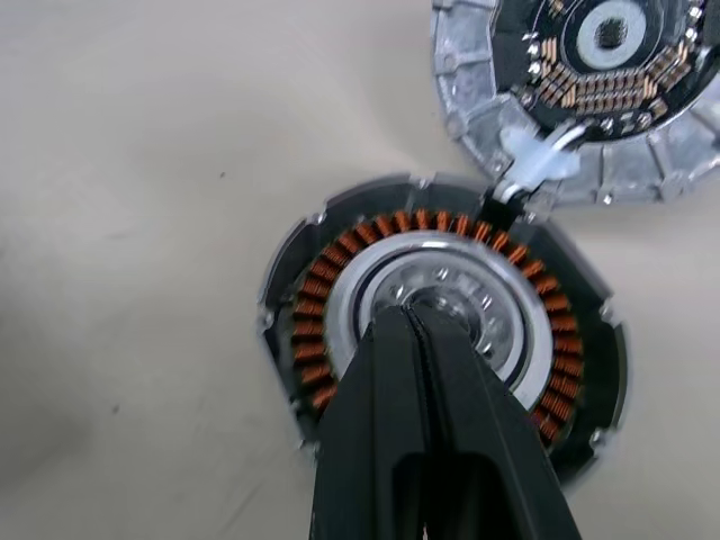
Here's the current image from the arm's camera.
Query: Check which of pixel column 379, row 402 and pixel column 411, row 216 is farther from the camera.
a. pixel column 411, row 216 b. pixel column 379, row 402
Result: a
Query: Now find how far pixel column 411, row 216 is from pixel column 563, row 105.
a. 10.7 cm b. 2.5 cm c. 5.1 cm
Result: c
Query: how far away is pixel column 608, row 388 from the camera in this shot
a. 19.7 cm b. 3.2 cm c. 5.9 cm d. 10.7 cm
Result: d
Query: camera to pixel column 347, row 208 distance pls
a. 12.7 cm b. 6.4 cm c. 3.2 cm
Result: a
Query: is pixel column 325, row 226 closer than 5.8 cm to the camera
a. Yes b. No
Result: b
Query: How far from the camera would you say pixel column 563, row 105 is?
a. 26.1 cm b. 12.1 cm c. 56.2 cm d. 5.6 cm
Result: b
